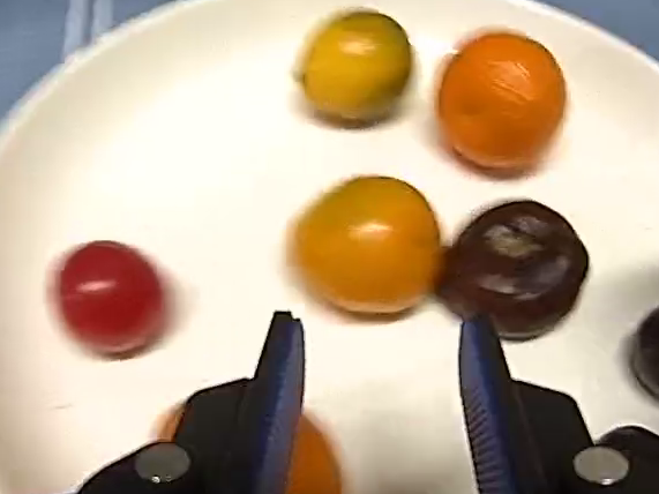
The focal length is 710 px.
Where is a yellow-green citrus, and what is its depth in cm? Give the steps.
Location: (353, 79)
Opposite edges: (328, 122), (383, 13)
Span in the image = √((383 − 328)² + (122 − 13)²) = 122 px
Actual span ≈ 4.2 cm
Depth = focal length × actual span / span in the image = 710 × 4.2 / 122 = 24.4 cm
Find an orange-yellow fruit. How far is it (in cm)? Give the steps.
Location: (366, 242)
Opposite edges: (304, 289), (435, 212)
Span in the image = √((435 − 304)² + (289 − 212)²) = 152 px
Actual span ≈ 4.1 cm
Depth = focal length × actual span / span in the image = 710 × 4.1 / 152 = 19.2 cm
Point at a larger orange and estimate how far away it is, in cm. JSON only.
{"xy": [317, 481], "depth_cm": 13.8}
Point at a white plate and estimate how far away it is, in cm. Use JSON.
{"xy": [0, 225], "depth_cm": 18.6}
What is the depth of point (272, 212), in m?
0.23
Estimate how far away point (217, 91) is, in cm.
25.4
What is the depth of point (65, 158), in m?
0.21
